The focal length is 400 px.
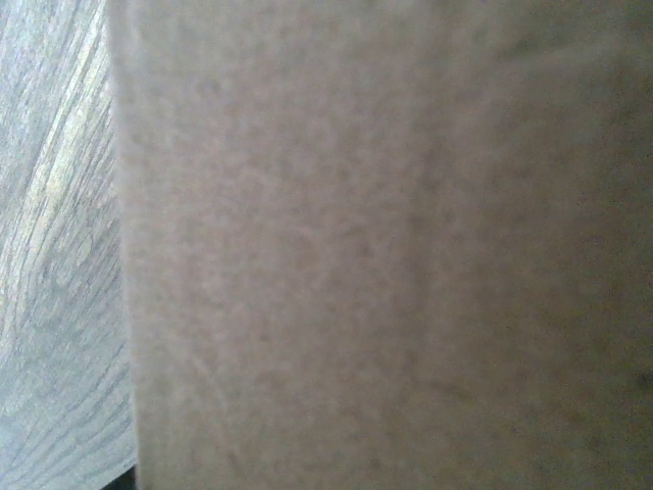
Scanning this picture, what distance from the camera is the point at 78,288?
0.206 metres

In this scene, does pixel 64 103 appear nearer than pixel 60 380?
Yes

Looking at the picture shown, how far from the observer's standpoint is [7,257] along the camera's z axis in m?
0.237

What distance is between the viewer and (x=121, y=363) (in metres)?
0.199

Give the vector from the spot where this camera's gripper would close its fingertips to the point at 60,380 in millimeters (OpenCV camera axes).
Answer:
(-159, 43, 137)

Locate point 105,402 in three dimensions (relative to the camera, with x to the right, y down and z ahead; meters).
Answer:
(-0.121, 0.083, 0.213)

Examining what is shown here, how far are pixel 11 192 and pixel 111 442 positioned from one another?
150 mm

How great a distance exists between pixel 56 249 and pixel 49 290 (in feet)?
0.092

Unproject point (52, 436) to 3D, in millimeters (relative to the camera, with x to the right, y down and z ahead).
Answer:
(-176, 119, 251)

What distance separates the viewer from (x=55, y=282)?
0.708 feet

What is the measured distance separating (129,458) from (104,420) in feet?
0.082

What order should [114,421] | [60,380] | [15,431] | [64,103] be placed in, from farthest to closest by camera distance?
[15,431] → [60,380] → [114,421] → [64,103]

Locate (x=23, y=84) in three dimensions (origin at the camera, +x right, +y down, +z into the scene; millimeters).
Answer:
(-153, -82, 197)

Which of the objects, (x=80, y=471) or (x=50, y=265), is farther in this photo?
(x=80, y=471)

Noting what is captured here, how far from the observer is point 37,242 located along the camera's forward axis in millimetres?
218

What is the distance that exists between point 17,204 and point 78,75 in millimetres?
93

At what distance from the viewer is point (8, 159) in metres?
0.217

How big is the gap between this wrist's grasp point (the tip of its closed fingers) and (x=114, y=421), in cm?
17.4

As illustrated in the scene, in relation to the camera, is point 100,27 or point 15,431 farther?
point 15,431

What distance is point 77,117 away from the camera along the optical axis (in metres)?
0.182

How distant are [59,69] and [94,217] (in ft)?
0.226

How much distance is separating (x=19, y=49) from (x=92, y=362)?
161mm

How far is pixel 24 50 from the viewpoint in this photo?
192mm

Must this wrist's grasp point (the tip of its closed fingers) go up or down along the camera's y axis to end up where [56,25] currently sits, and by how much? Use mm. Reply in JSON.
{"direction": "up", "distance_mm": 135}

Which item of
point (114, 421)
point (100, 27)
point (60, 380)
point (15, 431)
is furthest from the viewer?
point (15, 431)

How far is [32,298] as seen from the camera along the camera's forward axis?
232 mm
